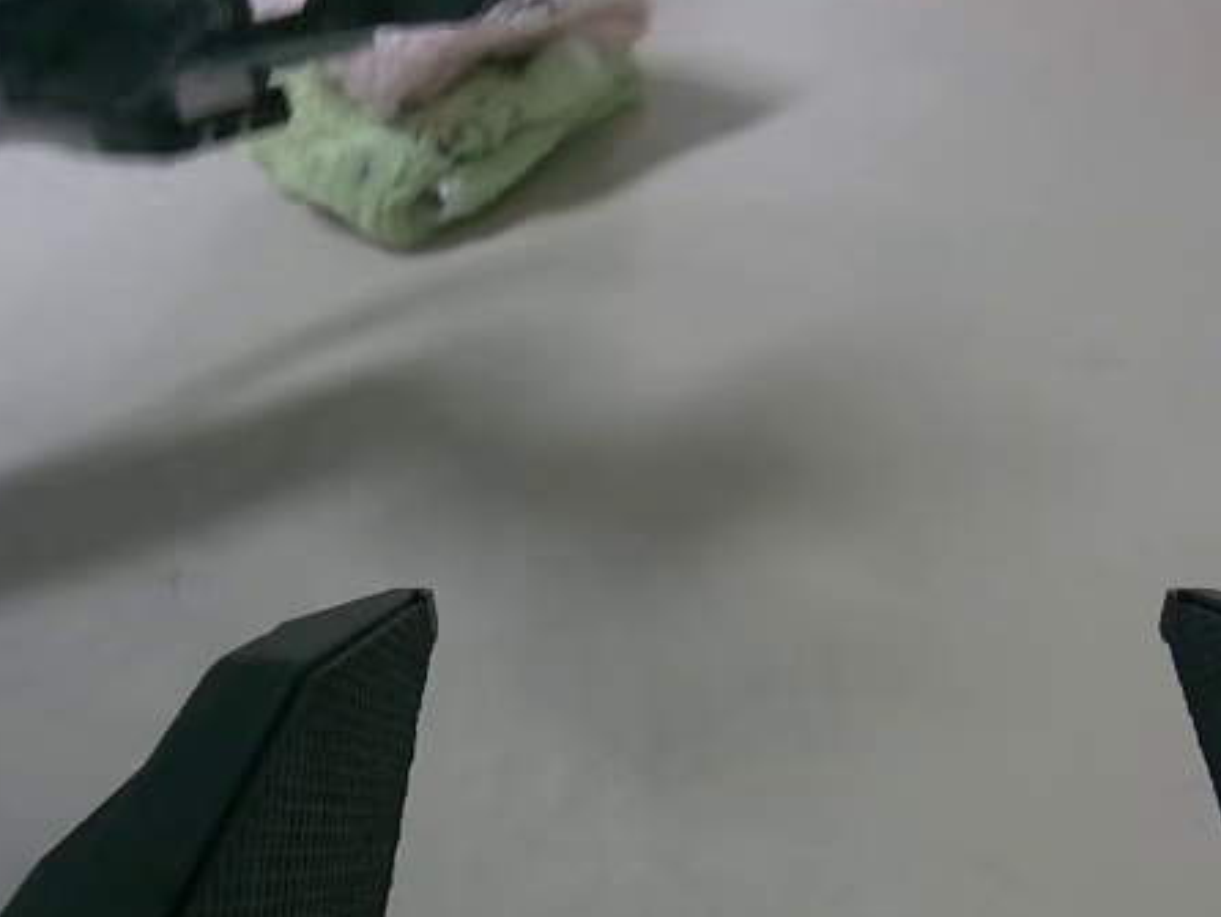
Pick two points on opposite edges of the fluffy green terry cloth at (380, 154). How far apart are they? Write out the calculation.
Actual size: about 13.1 cm
Edges: (263, 169), (576, 131)
Apparent size = sqrt((576 - 263)^2 + (169 - 131)^2) = 315 px
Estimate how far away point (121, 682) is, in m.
0.27
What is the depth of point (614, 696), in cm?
24.5
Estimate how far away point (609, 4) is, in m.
0.44
